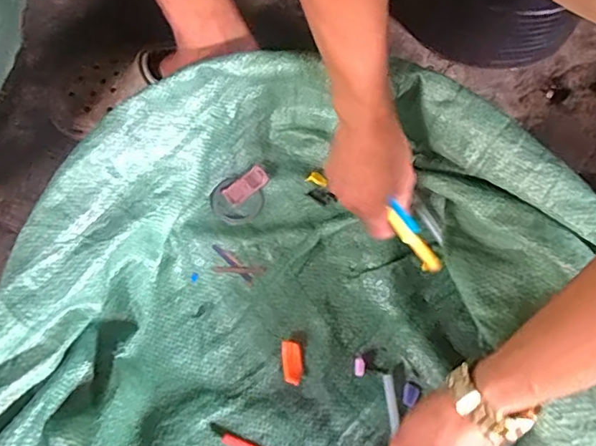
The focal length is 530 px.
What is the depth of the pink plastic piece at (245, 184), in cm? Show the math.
Endpoints: (226, 200), (265, 170)
True size ~ 5.7 cm
Apparent size = sqrt((265 - 226)**2 + (200 - 170)**2) = 49 px
Depth = focal length * true size / apparent size = 530 * 5.7 / 49 = 61.7 cm
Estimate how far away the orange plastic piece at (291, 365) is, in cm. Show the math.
Endpoints: (291, 339), (294, 386)
True size ~ 4.9 cm
Apparent size = sqrt((294 - 291)**2 + (386 - 339)**2) = 47 px
Depth = focal length * true size / apparent size = 530 * 4.9 / 47 = 55.3 cm
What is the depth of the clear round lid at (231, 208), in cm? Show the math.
Endpoints: (209, 200), (264, 200)
True size ~ 6.5 cm
Apparent size = 264 - 209 = 55 px
Depth = focal length * true size / apparent size = 530 * 6.5 / 55 = 62.6 cm
